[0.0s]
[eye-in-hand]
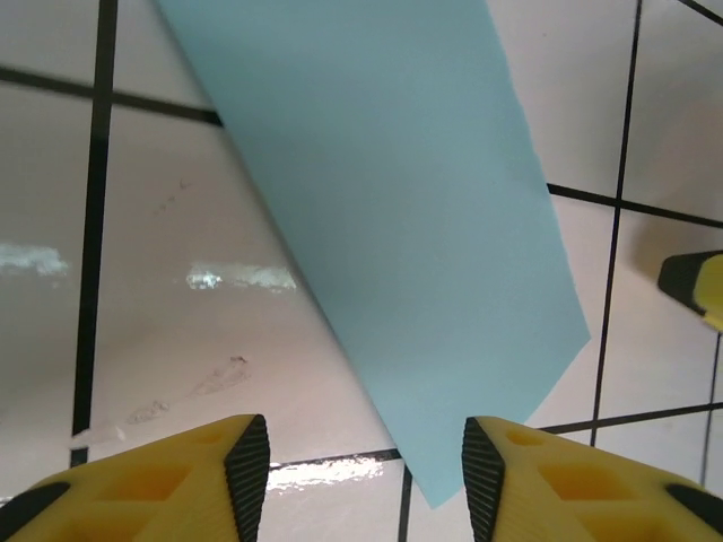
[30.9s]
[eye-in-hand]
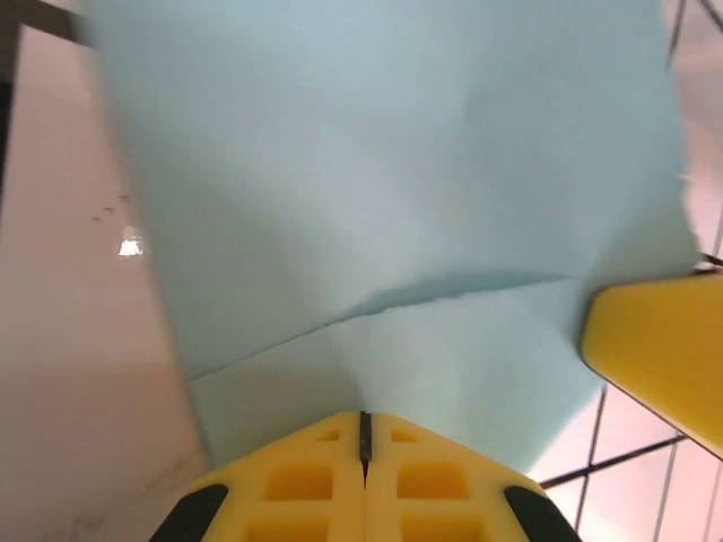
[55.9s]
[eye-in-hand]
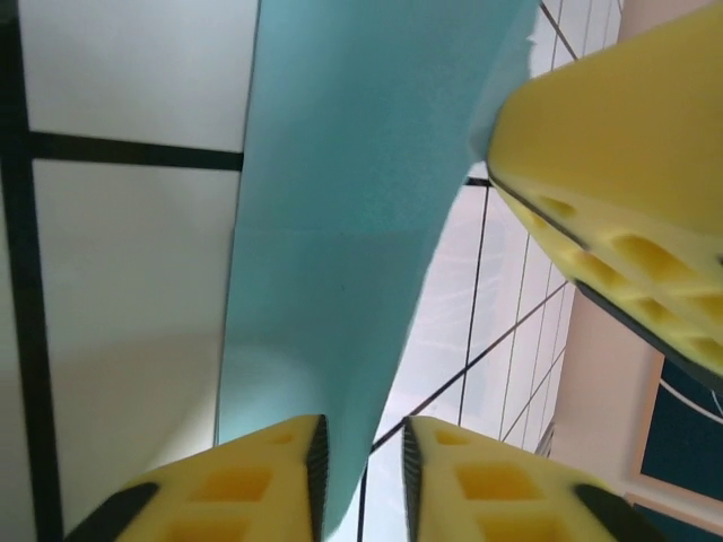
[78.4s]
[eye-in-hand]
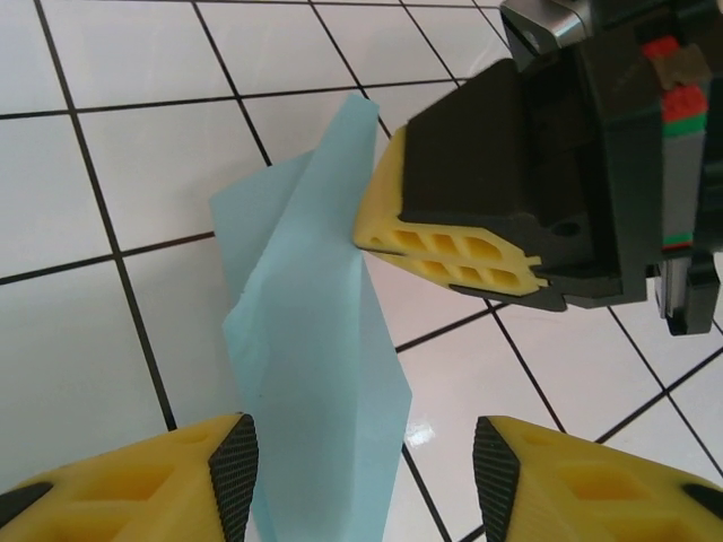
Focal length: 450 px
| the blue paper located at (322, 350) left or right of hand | left |
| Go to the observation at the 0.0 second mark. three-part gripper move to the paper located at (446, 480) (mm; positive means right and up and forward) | [31, -69, 45] |
